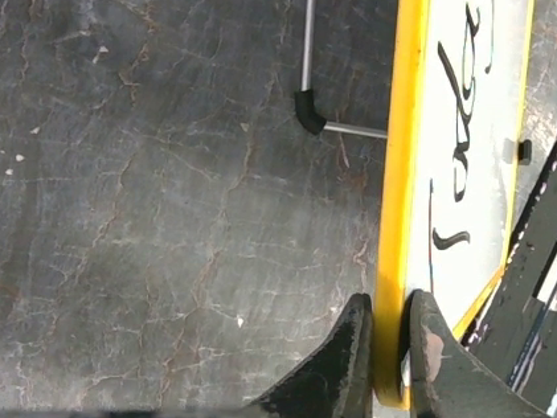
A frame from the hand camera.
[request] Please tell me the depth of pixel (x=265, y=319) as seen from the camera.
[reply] Roughly 32.9 cm from the viewpoint.
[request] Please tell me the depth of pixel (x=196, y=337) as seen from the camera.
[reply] Roughly 31.6 cm from the viewpoint.
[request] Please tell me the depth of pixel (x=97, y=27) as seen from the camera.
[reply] Roughly 28.5 cm from the viewpoint.
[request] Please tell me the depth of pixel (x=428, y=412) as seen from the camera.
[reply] Roughly 7.1 cm from the viewpoint.
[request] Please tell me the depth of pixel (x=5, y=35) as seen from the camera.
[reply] Roughly 27.2 cm from the viewpoint.
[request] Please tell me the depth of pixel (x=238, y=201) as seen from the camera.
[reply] Roughly 31.7 cm from the viewpoint.
